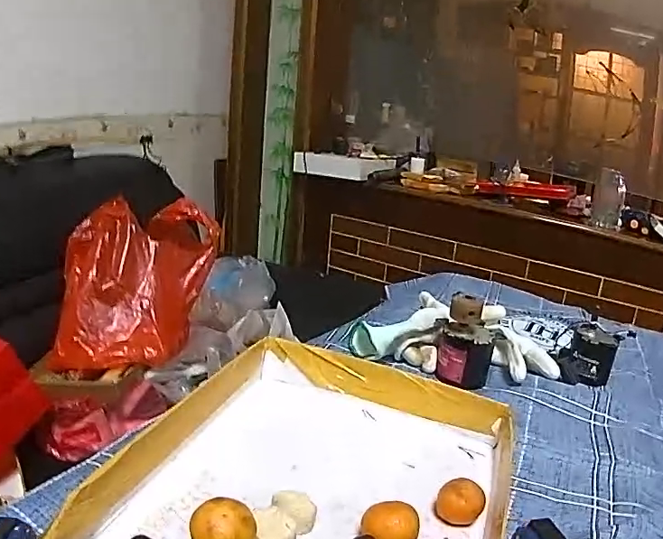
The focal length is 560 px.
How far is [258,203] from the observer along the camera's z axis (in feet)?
6.178

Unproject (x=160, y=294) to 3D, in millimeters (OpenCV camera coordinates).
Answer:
(-293, 39, 923)

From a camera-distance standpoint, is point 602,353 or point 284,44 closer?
point 602,353

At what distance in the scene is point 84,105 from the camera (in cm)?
144.2

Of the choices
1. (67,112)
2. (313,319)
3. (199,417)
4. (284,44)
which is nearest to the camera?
(199,417)

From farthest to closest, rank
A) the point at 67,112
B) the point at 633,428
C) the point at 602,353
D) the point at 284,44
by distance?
the point at 284,44 → the point at 67,112 → the point at 602,353 → the point at 633,428

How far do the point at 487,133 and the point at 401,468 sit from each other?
1329 millimetres

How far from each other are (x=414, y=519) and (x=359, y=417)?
6.20 inches

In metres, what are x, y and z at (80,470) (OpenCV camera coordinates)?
(-0.167, 0.131, 0.325)

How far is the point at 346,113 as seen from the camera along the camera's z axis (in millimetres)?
1738

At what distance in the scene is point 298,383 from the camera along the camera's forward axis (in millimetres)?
490

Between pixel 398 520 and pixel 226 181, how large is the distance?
5.429ft

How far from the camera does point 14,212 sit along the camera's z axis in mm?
1097

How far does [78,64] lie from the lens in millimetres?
1388

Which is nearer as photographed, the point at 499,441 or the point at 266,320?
the point at 499,441

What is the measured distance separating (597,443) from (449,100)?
1295mm

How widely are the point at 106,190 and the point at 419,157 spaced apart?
85.8cm

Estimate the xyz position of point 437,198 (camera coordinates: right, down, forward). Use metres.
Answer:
(0.277, -0.190, 1.433)

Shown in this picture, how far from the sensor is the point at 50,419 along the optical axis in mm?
807

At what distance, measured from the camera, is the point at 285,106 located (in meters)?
1.754

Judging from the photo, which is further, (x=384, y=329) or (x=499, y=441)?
(x=384, y=329)

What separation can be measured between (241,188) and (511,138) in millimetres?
873

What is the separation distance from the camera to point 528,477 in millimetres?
411
